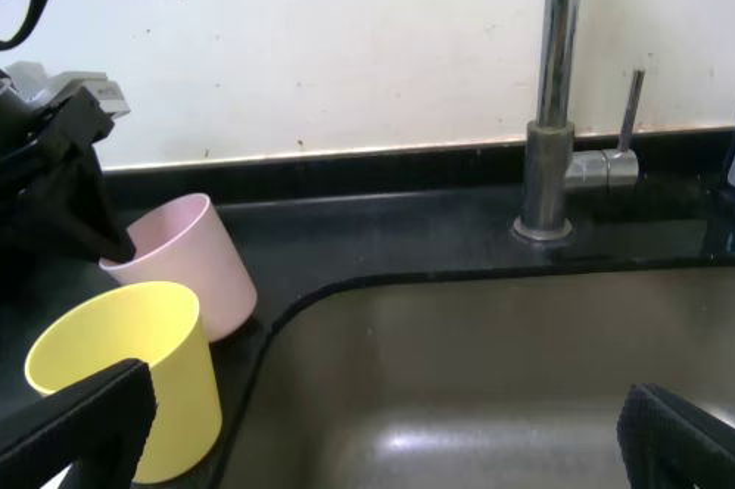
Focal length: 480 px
Can you tell which is nearer the fingertips, the pink cup @ (187, 255) or the faucet? The pink cup
Does the end effector need a leftward or rightward shift to align with the yellow cup @ (139, 321)? Left
